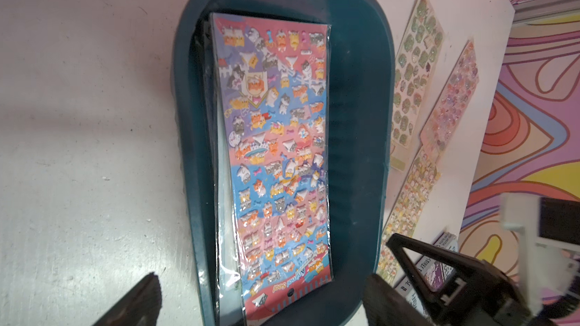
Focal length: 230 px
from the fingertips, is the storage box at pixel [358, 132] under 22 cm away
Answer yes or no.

Yes

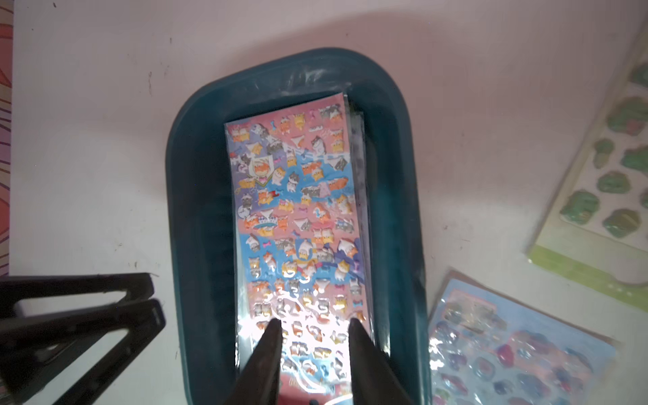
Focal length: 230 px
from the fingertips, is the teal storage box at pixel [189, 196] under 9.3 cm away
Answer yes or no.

No

